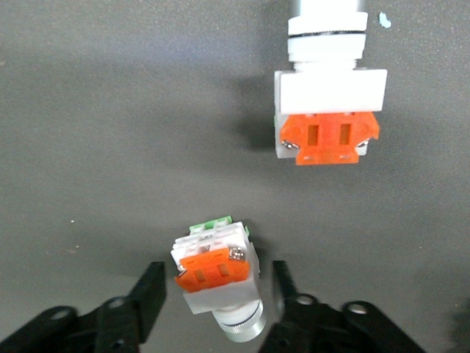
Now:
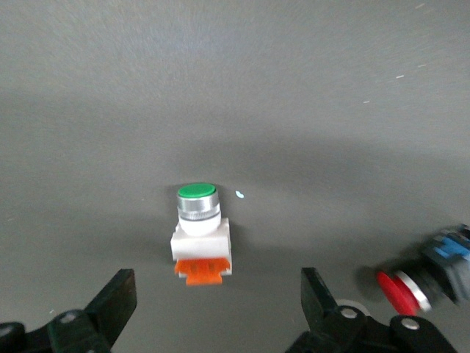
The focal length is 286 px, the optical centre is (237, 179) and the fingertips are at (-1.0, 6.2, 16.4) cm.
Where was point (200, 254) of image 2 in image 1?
[328, 105]
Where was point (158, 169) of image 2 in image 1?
out of view
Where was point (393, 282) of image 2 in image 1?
out of view
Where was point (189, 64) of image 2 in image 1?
out of view
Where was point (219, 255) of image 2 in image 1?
[362, 108]
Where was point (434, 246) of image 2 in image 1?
out of view
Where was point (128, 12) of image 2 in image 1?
out of view
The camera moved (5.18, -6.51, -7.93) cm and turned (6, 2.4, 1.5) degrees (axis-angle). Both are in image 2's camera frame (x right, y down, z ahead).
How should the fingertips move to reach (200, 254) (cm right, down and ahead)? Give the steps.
Same point in image 1: (328, 105)
Lens distortion: small
Corrected for the turn = (328, 105) rotated by (-6, -2.4, -1.5) degrees = (312, 135)
Disparity in y = 135 − 254 = -119 px
Pixels from centre = 135 − 179 = -44 px
Depth = (focal length × move down − pixels from centre × move ahead) ÷ disparity = (286 × (-6.51) − (-44) × (-7.93)) ÷ (-119) = (-1861.86 − 348.92) ÷ (-119) = -2210.78 ÷ (-119) = 18.6 cm
Right of the camera = (x − centre x) × depth ÷ focal length = (200 − 237) × 18.6 ÷ 286 = -2.4 cm
Down from the camera = (y − centre y) × depth ÷ focal length = (254 − 179) × 18.6 ÷ 286 = 4.9 cm
Offset = (right, down, depth) − fingertips = (-2.4, 4.9, 18.6) − (-1.0, 6.2, 16.4) = (-1.4, -1.3, 2.2) cm
Between the fingers? no
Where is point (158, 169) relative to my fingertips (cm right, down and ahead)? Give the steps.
Same point in image 1: out of view, so can't triangulate
Depth ≈ 19.7 cm
Right of the camera = (x − centre x) × depth ÷ focal length = (158 − 237) × 19.7 ÷ 286 = -5.4 cm
Down from the camera = (y − centre y) × depth ÷ focal length = (169 − 179) × 19.7 ÷ 286 = -0.7 cm
Offset = (right, down, depth) − fingertips = (-5.4, -0.7, 19.7) − (-1.0, 6.2, 16.4) = (-4.4, -6.9, 3.3) cm
Between the fingers? no
